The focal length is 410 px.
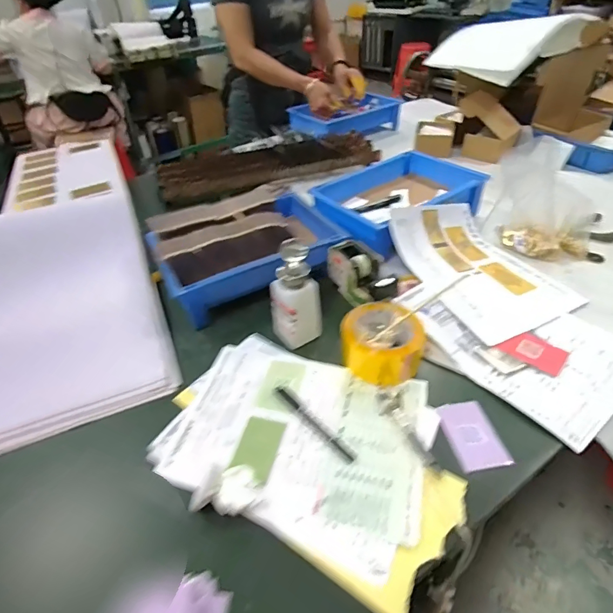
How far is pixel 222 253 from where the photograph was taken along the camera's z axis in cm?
66.2

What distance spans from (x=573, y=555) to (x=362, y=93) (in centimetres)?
139.4

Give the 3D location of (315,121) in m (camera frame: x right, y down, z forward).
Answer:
(0.026, -0.586, 1.283)

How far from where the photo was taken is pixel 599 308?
0.639 metres

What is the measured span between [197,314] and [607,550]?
1.156m

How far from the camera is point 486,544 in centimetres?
109.6

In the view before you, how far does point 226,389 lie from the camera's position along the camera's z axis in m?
0.567

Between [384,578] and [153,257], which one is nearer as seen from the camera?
[384,578]

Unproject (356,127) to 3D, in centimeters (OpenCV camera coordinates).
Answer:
(15.5, -56.5, 128.3)

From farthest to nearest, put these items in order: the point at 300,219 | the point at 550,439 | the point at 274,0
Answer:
the point at 274,0, the point at 300,219, the point at 550,439

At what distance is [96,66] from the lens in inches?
82.35

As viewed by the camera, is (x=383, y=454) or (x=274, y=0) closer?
(x=383, y=454)

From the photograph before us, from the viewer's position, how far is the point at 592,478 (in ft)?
3.772

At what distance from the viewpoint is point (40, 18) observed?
1871 mm

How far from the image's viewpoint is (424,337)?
56.0 centimetres

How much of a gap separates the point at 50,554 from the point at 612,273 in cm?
96.7

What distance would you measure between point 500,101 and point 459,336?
85.4 cm

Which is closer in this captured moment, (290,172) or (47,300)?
(47,300)

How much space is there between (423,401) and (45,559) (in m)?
0.564

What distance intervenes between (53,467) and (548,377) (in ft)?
2.208

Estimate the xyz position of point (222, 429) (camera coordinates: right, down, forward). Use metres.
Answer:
(-0.106, 0.154, 0.524)

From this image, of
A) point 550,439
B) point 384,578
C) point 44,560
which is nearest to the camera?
point 384,578

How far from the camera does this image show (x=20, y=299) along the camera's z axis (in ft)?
2.128
